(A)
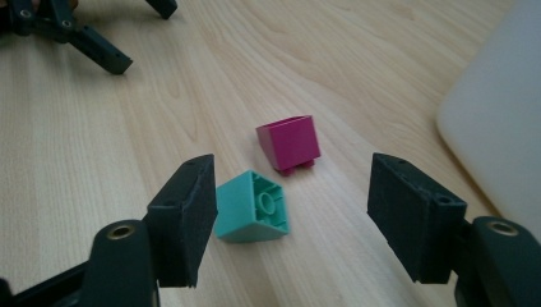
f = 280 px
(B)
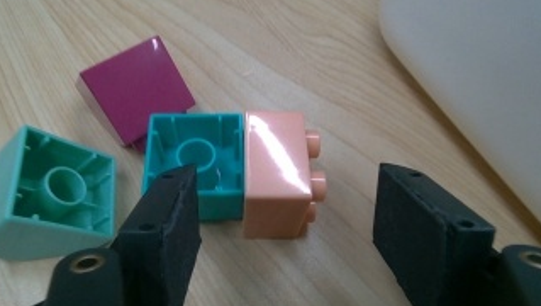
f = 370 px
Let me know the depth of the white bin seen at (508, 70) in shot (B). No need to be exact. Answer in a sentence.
The camera sees the white bin seen at (508, 70) in shot (B) at a depth of 121 mm.
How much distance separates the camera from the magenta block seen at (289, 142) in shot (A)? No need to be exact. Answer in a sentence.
In camera coordinates, the magenta block seen at (289, 142) in shot (A) has a depth of 179 mm.
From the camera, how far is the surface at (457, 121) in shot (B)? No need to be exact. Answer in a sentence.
The surface at (457, 121) in shot (B) sits 149 mm from the camera.
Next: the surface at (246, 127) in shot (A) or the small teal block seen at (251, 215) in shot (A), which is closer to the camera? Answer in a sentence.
In the comparison between the surface at (246, 127) in shot (A) and the small teal block seen at (251, 215) in shot (A), the closer to the camera is the small teal block seen at (251, 215) in shot (A).
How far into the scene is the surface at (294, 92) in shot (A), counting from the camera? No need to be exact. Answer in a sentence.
The scene depth at the surface at (294, 92) in shot (A) is 240 mm.
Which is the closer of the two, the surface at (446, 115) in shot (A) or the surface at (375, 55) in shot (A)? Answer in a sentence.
In the comparison between the surface at (446, 115) in shot (A) and the surface at (375, 55) in shot (A), the closer to the camera is the surface at (446, 115) in shot (A).
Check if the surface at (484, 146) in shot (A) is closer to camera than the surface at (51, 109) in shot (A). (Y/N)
Y
